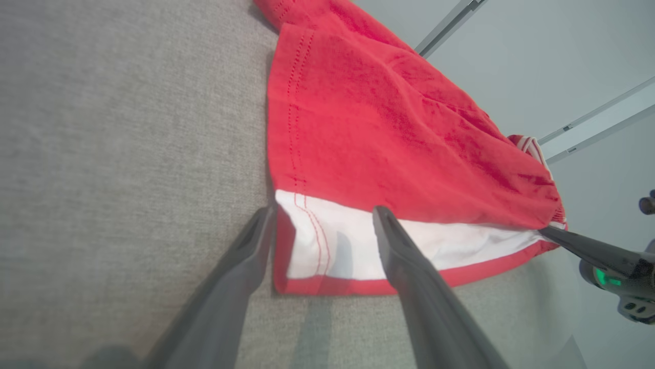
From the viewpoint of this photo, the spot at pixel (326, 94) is 15 centimetres away.
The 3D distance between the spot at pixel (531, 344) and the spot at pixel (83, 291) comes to 34 centimetres.
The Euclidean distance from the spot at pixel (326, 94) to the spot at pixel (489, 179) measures 18 centimetres.
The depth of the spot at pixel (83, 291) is 7 centimetres.
